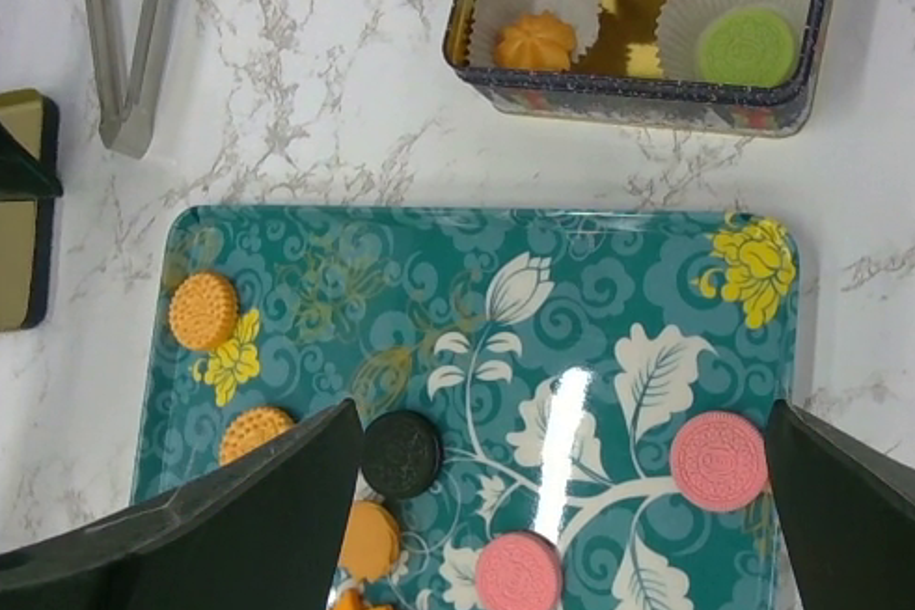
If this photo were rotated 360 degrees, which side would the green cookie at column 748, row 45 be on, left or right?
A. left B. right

B. right

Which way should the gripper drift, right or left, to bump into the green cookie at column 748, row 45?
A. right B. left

A. right

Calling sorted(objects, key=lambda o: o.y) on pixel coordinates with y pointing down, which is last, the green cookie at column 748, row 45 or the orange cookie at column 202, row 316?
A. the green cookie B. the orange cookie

B. the orange cookie

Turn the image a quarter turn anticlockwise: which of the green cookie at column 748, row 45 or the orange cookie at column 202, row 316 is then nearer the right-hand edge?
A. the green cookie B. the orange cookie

B. the orange cookie

